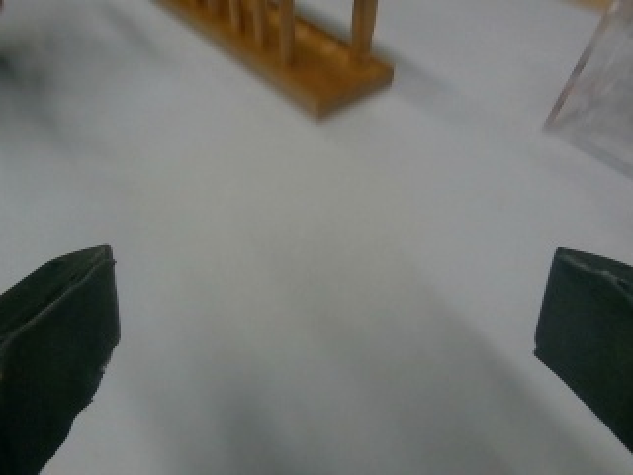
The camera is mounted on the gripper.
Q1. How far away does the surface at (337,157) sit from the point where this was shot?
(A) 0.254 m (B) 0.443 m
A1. A

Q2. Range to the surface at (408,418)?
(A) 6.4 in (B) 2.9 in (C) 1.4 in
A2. A

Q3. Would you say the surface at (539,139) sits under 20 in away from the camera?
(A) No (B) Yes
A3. B

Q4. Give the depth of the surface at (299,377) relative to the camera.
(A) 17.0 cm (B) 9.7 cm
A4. A

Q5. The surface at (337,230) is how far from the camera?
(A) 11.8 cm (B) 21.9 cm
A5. B

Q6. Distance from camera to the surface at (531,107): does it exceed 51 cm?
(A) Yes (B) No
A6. B

